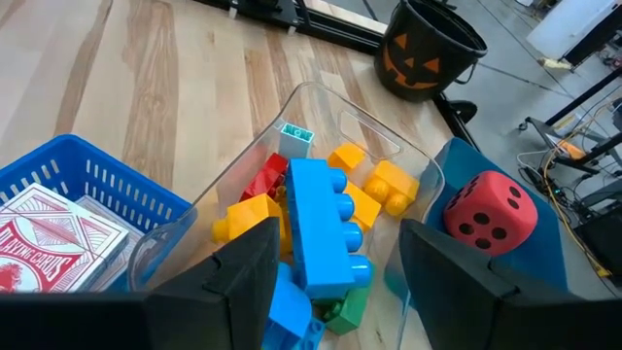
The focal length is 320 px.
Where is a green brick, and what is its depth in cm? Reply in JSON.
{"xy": [344, 316], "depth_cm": 25.7}
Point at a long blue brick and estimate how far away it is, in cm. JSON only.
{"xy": [333, 271], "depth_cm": 24.3}
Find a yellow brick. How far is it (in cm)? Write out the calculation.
Pixel: (346, 157)
Opposite edges: (337, 149), (355, 167)
Apparent size = sqrt((355 - 337)^2 + (167 - 149)^2) = 25 px
Real size: about 3.1 cm
Depth = focal length * real size / apparent size = 320 * 3.1 / 25 = 39.7 cm
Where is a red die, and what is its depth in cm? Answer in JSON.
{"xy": [491, 213], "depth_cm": 37.4}
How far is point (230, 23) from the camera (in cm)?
52.0
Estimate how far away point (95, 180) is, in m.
0.24
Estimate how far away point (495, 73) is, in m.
4.01
